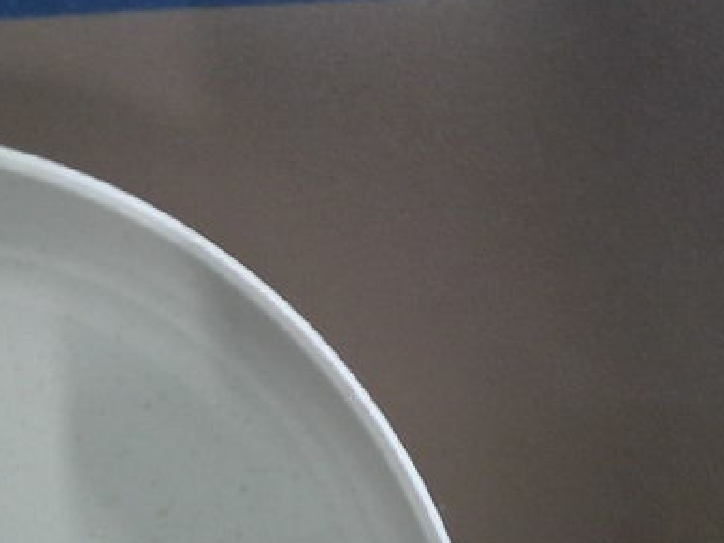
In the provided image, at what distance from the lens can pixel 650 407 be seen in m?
0.156

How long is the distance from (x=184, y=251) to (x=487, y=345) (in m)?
0.056

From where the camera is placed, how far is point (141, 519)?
6.37 inches

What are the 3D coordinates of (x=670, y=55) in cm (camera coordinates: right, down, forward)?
(5.5, -3.8, 15.1)

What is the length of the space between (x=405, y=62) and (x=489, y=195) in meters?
0.028

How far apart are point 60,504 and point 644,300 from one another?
0.113 m

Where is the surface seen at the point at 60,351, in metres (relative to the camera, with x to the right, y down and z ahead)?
(-0.054, 0.014, 0.159)

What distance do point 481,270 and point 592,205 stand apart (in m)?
0.023

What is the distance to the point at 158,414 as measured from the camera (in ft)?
0.523

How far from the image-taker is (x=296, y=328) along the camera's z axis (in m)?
0.144

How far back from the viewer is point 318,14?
15.6 centimetres

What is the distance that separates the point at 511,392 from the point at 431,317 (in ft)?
0.067

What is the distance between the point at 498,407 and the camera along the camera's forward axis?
15.8cm

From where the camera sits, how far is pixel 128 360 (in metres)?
0.159

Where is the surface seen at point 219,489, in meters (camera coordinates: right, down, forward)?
(-0.026, 0.040, 0.159)

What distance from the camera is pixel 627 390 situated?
15.6 cm

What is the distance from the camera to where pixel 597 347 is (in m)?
0.156
